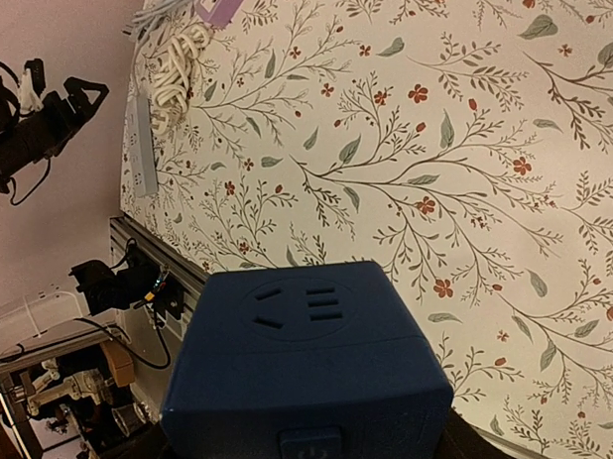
Operator: From the camera's viewpoint, is the spot at pixel x=307, y=385 closer in than the spot at pixel x=542, y=44?
Robot: yep
Operator: From the camera's viewpoint, is the spot at pixel x=230, y=160 closer in than the spot at pixel x=172, y=200?
Robot: yep
Operator: From the camera's viewpoint, is the spot at pixel x=284, y=296 closer in than the spot at pixel x=370, y=256?
Robot: yep
Operator: how about the spot at pixel x=584, y=293, is it farther than 90 millimetres from the camera
Robot: yep
Operator: So how far is the spot at pixel x=370, y=256 from the spot at pixel x=584, y=293? In mm, please. A rough figure will do.
Robot: 197 millimetres
